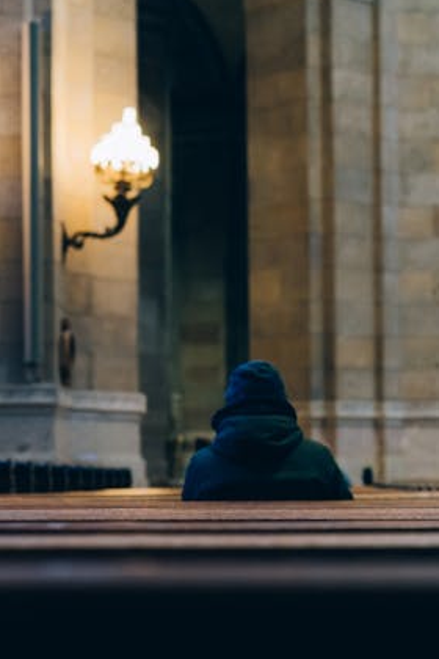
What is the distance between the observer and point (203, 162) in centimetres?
2510

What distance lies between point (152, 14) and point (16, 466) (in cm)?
1232

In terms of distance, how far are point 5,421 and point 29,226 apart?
51.7 inches

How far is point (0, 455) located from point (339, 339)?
4.62 meters

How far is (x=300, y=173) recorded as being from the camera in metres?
15.9

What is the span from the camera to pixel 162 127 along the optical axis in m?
19.7

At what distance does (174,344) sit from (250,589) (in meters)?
23.2

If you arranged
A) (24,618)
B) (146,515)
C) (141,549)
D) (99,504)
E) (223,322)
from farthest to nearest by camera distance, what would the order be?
(223,322)
(99,504)
(146,515)
(141,549)
(24,618)

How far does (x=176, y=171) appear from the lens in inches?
993

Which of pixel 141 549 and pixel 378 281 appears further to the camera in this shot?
pixel 378 281

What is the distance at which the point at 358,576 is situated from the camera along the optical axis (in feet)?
4.42

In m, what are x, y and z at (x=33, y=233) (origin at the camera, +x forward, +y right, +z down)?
(12.02, -1.25, -0.65)

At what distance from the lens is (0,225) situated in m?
12.1

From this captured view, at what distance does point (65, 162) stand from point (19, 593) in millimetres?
11542

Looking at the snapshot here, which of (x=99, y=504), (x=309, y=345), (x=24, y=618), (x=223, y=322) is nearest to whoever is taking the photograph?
(x=24, y=618)

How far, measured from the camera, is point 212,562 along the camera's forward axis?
1506mm

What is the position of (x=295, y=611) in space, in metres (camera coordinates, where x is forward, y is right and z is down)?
(1.26, 0.05, 0.20)

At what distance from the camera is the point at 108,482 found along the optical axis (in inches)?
454

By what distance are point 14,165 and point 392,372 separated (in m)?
5.04

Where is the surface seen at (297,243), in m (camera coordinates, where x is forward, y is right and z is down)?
(15.86, 0.69, -0.76)

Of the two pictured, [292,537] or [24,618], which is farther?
[292,537]

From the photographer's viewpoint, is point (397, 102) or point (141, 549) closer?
point (141, 549)

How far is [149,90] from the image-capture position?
1967 centimetres
